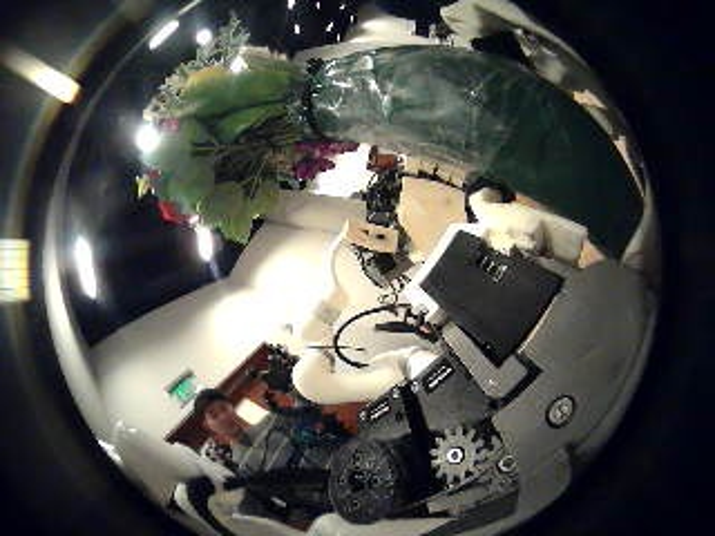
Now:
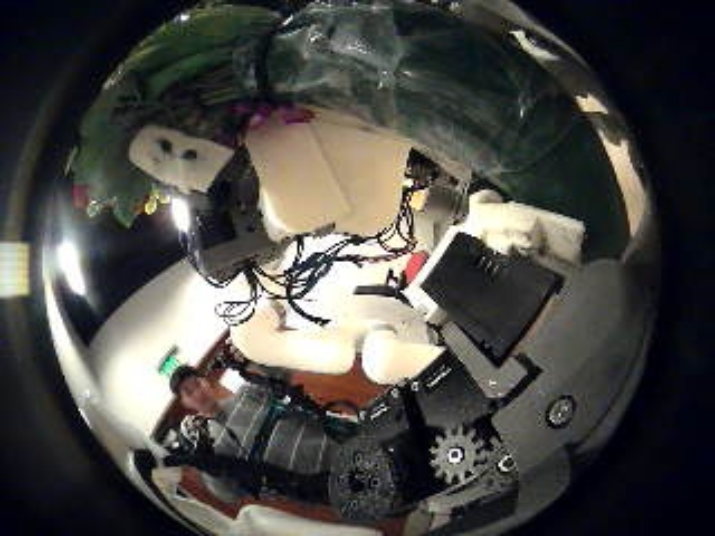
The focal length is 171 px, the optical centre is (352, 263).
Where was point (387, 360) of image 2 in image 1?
hidden
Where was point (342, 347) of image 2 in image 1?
[393, 361]
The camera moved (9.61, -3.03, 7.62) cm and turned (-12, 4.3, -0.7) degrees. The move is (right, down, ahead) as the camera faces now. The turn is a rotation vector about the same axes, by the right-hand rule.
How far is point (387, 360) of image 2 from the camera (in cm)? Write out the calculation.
Same point in image 1: hidden, so can't triangulate
Depth by eye ~ 31.7 cm
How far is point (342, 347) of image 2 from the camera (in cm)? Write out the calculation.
Same point in image 1: (393, 361)
Lens distortion: too large to triangulate
Depth by eye ~ 38.4 cm
